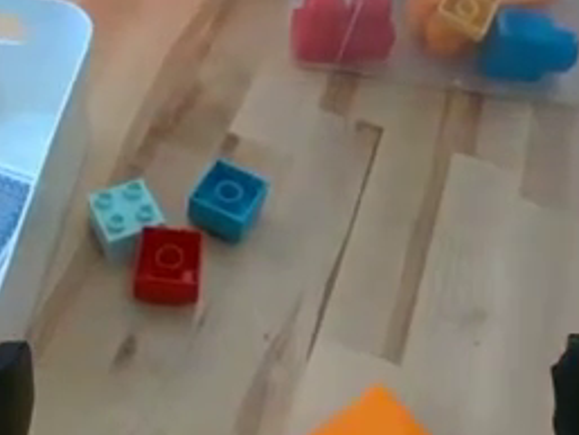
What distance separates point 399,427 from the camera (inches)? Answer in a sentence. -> The picture puts point 399,427 at a depth of 12.3 in.
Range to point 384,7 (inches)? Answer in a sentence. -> From where the picture was taken, point 384,7 is about 17.7 in away.
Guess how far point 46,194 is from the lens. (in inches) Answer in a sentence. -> Point 46,194 appears at a camera distance of 12.7 in.
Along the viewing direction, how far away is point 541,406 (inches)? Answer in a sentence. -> The estimated depth of point 541,406 from the camera is 14.3 in.
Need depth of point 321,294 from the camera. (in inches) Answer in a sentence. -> From where the picture was taken, point 321,294 is about 15.0 in away.
